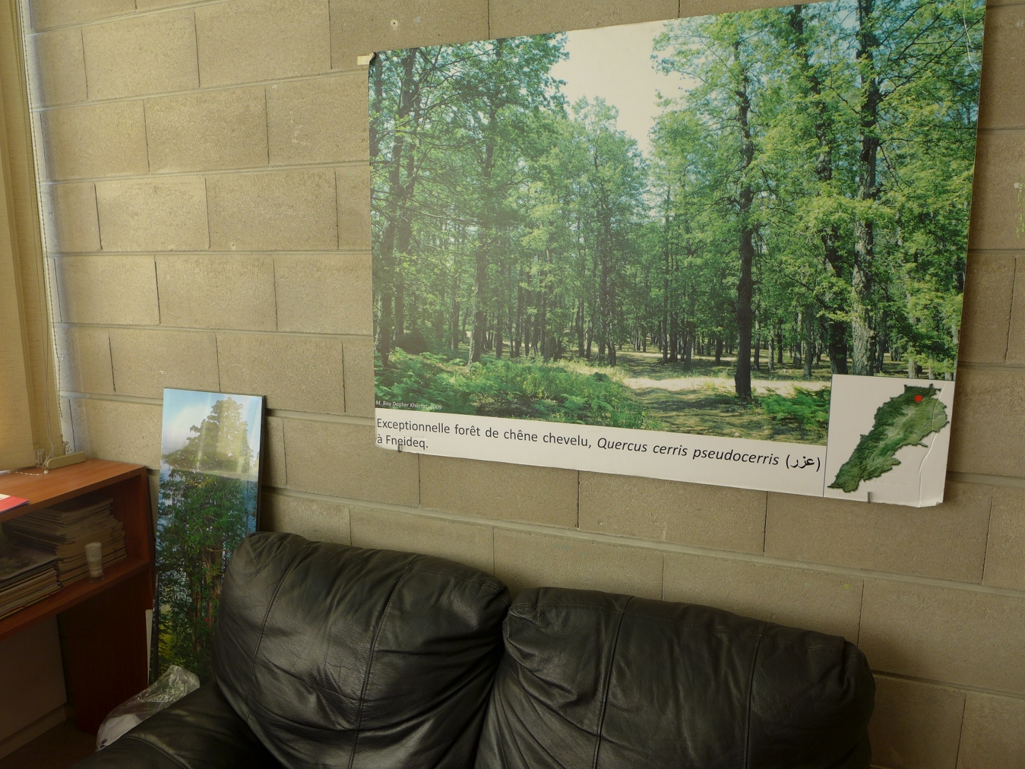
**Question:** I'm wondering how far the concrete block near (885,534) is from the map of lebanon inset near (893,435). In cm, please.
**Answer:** 18.5 cm

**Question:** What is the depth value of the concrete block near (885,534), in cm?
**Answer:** 136.7 cm

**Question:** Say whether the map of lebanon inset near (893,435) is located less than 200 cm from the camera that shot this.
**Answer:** yes

